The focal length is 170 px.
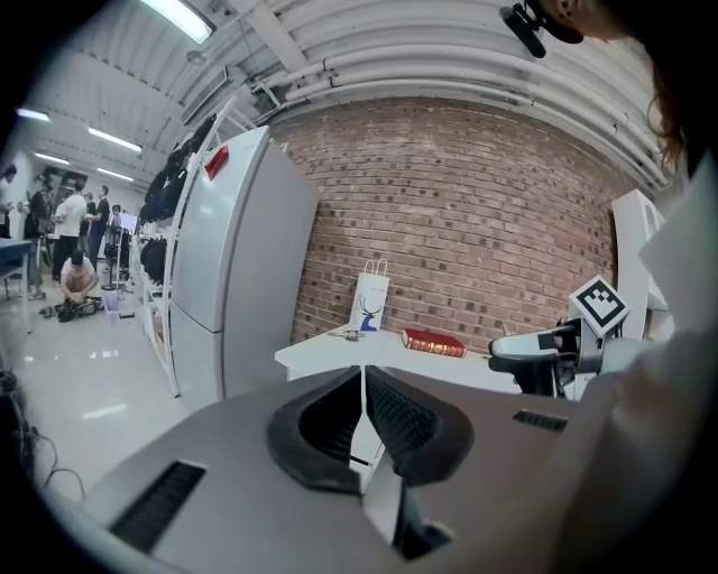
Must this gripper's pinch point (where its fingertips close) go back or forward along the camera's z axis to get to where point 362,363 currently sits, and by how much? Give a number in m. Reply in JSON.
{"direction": "forward", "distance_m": 0.368}

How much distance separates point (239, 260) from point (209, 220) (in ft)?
0.741

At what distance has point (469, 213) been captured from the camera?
0.787m

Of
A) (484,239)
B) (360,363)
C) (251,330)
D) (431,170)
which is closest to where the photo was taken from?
(360,363)

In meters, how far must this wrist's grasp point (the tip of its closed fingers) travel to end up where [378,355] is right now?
0.485

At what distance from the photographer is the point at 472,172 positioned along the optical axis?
0.777 m

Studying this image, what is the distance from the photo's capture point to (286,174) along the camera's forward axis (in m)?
0.679

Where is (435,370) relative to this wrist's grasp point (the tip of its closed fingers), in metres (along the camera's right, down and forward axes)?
(0.246, 0.232, 0.391)

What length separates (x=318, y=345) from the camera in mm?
537

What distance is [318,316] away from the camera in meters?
1.035

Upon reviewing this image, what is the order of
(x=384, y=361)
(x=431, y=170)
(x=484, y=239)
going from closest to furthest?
(x=384, y=361), (x=484, y=239), (x=431, y=170)

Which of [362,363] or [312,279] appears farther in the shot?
[312,279]

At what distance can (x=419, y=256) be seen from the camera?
867 mm

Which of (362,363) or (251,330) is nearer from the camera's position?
(362,363)

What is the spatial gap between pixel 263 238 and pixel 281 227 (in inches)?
4.77

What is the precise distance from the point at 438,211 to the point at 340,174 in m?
0.690

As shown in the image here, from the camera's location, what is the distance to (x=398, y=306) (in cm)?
88.9

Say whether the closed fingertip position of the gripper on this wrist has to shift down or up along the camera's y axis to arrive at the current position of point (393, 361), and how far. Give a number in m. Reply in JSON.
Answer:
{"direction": "down", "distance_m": 0.200}

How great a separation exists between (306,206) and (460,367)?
1080mm

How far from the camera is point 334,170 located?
3.439 ft

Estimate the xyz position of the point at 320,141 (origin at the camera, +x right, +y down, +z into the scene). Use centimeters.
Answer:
(-31.5, -115.8, 110.8)

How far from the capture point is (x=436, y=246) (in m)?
0.839

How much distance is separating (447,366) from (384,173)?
108.5 centimetres

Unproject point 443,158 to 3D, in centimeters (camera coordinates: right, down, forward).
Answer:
(51.4, -77.4, 82.9)

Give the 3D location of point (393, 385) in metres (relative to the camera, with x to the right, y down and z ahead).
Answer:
(0.017, 0.052, 0.079)

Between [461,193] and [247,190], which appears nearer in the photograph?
[247,190]

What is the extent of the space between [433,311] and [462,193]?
682mm
